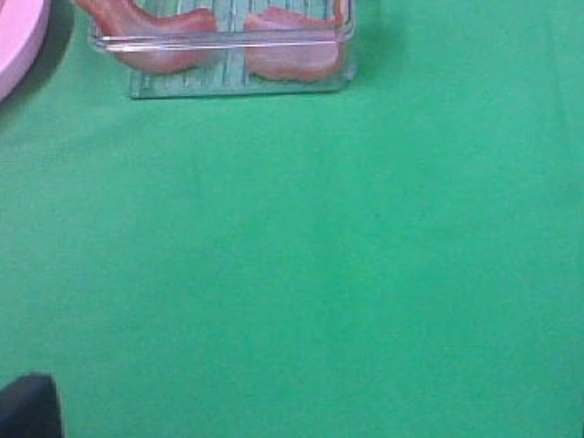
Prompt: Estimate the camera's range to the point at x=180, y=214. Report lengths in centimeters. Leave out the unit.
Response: 40.0

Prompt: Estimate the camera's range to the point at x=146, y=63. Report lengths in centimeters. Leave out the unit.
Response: 43.3

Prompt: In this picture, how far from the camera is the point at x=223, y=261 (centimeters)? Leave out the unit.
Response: 38.4

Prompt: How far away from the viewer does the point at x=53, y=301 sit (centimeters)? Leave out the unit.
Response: 38.0

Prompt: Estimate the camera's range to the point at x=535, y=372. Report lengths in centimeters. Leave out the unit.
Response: 34.1

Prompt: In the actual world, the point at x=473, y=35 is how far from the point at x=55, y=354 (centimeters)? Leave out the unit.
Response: 26.9

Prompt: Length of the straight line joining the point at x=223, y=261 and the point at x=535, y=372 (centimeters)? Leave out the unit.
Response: 14.5

